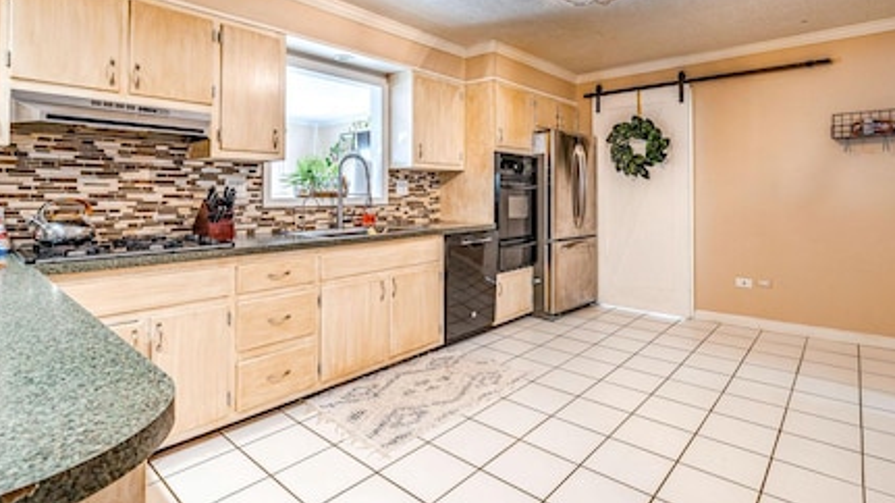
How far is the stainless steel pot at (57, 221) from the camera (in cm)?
222.5
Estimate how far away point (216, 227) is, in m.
2.648
